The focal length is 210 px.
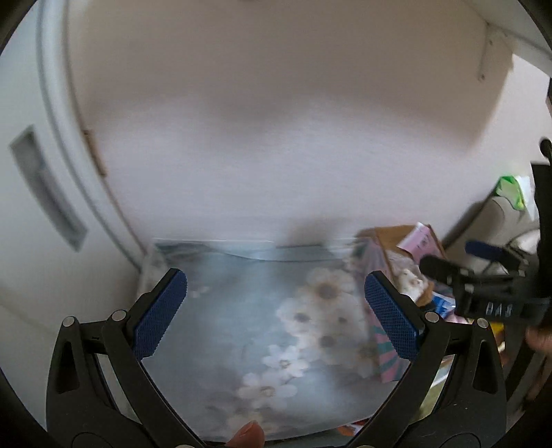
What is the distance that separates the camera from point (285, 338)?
1.115 ft

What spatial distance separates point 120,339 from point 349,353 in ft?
1.255

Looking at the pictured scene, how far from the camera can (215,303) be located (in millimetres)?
371

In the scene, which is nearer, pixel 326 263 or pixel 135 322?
pixel 135 322

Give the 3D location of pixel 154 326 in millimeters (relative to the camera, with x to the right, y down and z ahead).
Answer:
(-51, 42, 73)

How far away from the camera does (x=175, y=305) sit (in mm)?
94

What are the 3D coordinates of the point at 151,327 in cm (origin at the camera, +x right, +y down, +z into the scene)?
(-5.1, 4.2, 7.0)

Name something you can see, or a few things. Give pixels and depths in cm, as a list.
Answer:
- floral cloth [276,309]: 37.7 cm

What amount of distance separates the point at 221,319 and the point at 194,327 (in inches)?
2.10

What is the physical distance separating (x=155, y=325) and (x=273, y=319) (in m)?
0.320

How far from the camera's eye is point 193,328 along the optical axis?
0.332 metres

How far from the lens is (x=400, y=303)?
8.2 cm

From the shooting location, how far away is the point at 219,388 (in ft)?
0.870

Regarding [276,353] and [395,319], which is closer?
[395,319]

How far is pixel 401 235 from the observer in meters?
0.388

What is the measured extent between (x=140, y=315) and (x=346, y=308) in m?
0.394

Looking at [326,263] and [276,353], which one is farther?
[326,263]

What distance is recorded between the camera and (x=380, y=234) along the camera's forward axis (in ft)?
1.286
